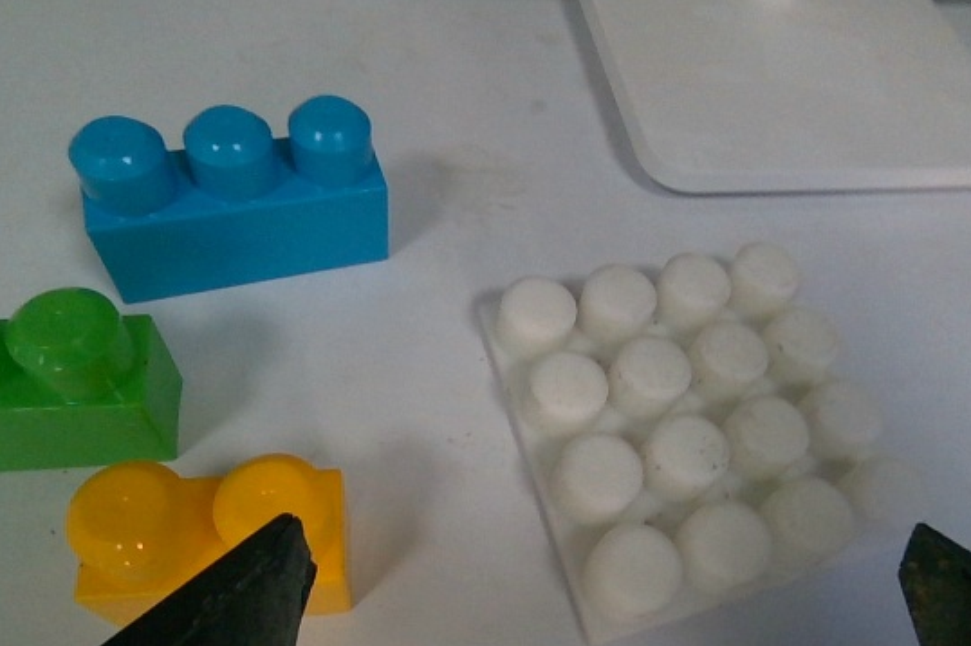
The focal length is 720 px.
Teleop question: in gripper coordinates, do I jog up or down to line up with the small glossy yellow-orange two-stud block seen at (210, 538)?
down
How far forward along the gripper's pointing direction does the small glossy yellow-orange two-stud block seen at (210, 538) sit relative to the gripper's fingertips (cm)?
6 cm
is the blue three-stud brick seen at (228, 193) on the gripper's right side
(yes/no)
no
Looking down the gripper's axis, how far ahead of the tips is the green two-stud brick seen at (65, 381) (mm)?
86 mm
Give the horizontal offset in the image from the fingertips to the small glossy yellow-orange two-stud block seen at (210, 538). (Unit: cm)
left: 9 cm
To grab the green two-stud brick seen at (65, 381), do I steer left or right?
left
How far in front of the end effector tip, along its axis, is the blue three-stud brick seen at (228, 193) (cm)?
16 cm
